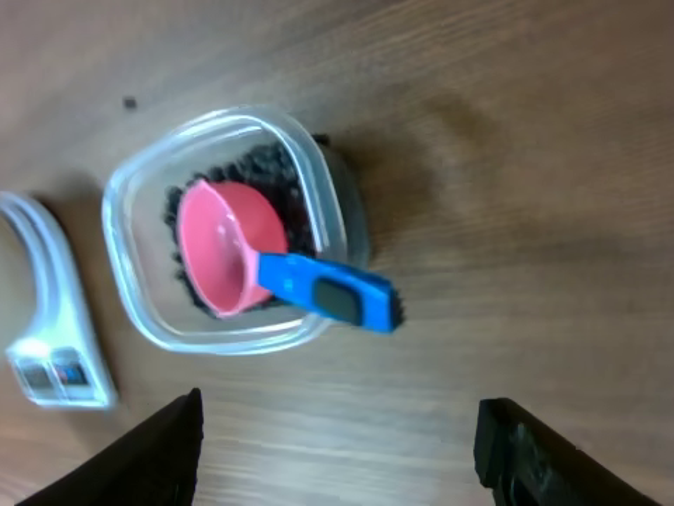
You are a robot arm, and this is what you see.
[request] Is the surface at x=663, y=52 nearer the camera than the plastic tub near x=127, y=267, or is it the reverse? Reply in plain English.
[reply] Closer: the surface at x=663, y=52
[request] From the camera, how far is the surface at x=198, y=276? A rough figure will do. Reply in plain English.
[reply] 27 centimetres, roughly.
[request] which of the surface at x=113, y=392 and the surface at x=375, y=264 does the camera see from farther away
Reply in plain English.
[reply] The surface at x=113, y=392.
[request] For this image, determine the depth of the surface at x=544, y=419. A rough figure will do. Reply in plain English.
[reply] Depth: 24 centimetres.
[request] How much distance separates the camera from the surface at x=233, y=259? A rough figure will do. Reply in plain English.
[reply] Its depth is about 27 centimetres.
